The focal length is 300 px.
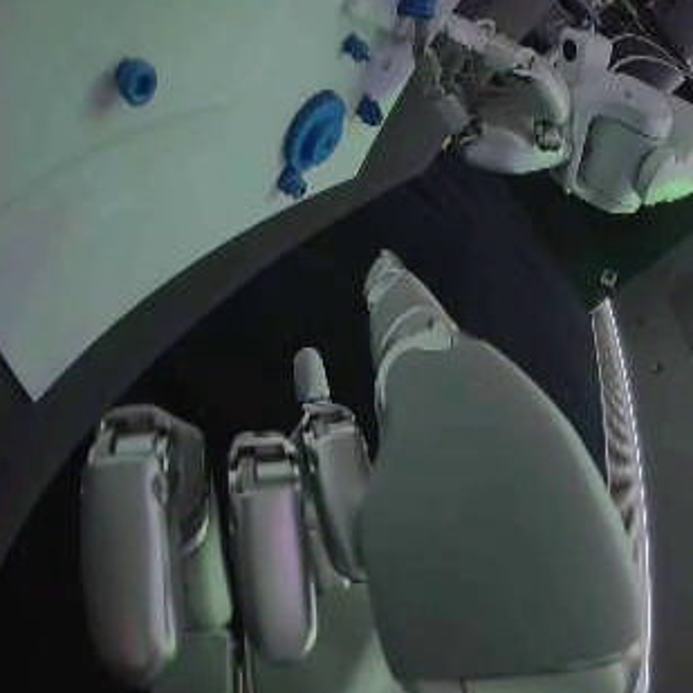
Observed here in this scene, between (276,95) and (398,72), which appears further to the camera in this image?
(398,72)

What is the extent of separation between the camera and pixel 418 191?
1.36 metres

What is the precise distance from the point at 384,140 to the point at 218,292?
281 mm

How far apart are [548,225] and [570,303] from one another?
53.7 centimetres

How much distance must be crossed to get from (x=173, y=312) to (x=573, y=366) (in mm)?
1881

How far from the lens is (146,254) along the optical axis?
17.5 cm

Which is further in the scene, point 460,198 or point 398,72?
point 460,198

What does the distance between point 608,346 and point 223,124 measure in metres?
2.33

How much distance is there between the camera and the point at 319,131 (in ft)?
0.74

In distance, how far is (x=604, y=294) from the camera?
184.2cm

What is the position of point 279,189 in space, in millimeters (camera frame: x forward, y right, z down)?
(260, -62, -112)

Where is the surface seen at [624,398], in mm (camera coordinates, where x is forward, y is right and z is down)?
(1258, 1596, 184)

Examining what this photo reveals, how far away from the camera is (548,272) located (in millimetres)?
1799

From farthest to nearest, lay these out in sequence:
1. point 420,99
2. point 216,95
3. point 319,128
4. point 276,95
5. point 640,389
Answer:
point 640,389, point 420,99, point 319,128, point 276,95, point 216,95

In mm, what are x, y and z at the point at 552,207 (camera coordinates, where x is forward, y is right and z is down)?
(1909, 1527, -921)

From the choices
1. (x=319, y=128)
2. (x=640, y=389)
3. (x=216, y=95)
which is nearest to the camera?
(x=216, y=95)

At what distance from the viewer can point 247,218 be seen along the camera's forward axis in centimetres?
25.9

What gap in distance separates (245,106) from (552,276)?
2247mm

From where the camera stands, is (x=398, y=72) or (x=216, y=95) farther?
(x=398, y=72)

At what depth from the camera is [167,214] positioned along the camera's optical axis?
0.17 meters

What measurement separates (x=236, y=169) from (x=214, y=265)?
3.90 inches

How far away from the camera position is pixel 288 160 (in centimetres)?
23.4

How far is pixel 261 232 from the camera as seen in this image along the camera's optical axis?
318mm
